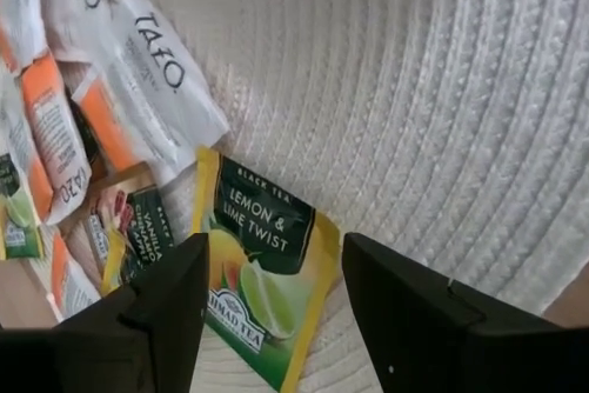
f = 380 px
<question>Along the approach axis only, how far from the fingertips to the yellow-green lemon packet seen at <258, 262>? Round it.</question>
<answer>About 2 cm.</answer>
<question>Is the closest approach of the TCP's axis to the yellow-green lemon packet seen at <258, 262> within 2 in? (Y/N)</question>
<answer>Y.</answer>
